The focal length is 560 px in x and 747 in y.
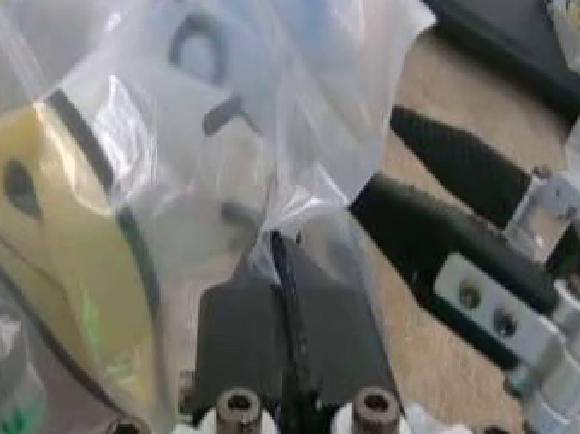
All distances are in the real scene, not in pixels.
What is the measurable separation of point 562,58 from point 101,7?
1098mm

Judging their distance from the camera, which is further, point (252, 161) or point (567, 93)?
point (567, 93)

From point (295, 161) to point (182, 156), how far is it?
32 mm

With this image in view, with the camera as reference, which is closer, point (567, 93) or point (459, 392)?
point (459, 392)

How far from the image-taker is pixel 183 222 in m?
0.16

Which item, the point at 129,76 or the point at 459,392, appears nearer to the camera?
the point at 129,76

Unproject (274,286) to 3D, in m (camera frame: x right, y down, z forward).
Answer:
(-0.004, 0.012, 0.128)

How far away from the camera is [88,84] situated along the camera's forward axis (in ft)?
0.52

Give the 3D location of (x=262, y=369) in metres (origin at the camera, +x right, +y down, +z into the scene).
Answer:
(-0.005, 0.021, 0.102)

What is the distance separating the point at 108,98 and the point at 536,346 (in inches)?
4.91

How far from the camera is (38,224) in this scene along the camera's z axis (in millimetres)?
168

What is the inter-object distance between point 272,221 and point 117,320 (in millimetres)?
53

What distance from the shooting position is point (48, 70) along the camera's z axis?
0.552 ft

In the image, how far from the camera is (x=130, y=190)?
0.16m

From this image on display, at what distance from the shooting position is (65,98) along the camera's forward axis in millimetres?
157

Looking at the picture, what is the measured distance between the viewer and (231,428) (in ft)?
0.29

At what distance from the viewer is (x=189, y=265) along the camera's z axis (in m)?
0.16

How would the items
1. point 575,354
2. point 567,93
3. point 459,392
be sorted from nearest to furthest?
point 575,354
point 459,392
point 567,93

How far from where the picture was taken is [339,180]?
0.16m

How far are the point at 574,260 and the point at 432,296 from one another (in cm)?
8.3

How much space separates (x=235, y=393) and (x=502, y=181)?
7.69 inches

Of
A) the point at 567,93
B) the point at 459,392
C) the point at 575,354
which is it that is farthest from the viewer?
the point at 567,93

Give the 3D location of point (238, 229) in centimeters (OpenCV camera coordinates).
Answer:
(-1.4, 0.3, 15.7)
